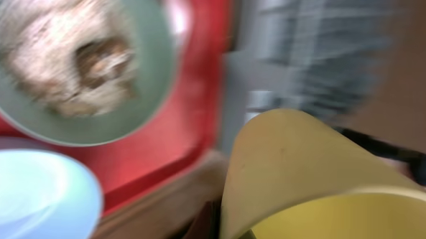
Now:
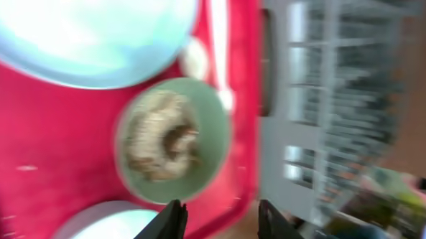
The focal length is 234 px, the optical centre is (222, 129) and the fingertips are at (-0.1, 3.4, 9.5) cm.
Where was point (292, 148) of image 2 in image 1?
[260, 93]
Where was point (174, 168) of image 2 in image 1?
[97, 99]
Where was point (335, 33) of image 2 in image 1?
out of view
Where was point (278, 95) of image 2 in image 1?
[248, 25]
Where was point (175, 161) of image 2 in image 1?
[98, 89]
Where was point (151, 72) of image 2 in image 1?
out of view
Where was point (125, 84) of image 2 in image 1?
out of view
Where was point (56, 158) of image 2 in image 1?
out of view
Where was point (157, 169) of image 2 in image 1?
[68, 99]
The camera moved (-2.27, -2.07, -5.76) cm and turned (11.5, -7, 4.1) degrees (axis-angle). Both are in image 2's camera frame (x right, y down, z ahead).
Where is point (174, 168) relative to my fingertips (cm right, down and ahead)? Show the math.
Match in image 1: (97, 99)
Lens distortion: small
With the camera's turn undone = (97, 99) rotated by (-11.5, 7, -4.1) degrees = (132, 154)
Shift in x = 132 - 174 = -42 px
Pixels from centre = 132 - 222 = -90 px
Depth = (focal length * move right - pixels from centre * move ahead) / shift = (234 * (-2.27) - (-90) * (-5.76)) / (-42) = (-531.18 - 518.4) / (-42) = -1049.58 / (-42) = 25.0 cm
Right of the camera = (x - centre x) * depth / focal length = (174 - 222) * 25.0 / 234 = -5.1 cm
Down from the camera = (y - centre y) * depth / focal length = (168 - 129) * 25.0 / 234 = 4.2 cm
From the fingertips = (right, down, depth) - fingertips = (-5.1, 4.2, 25.0) - (-0.1, 3.4, 9.5) = (-5.0, 0.8, 15.5) cm
Between the fingers? no
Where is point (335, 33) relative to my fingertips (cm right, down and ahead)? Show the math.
Match in image 1: out of view, so can't triangulate
Depth by eye ~ 26.3 cm
Right of the camera = (x - centre x) * depth / focal length = (335 - 222) * 26.3 / 234 = 12.7 cm
Down from the camera = (y - centre y) * depth / focal length = (33 - 129) * 26.3 / 234 = -10.8 cm
From the fingertips = (right, down, depth) - fingertips = (12.7, -10.8, 26.3) - (-0.1, 3.4, 9.5) = (12.8, -14.2, 16.8) cm
Between the fingers? no
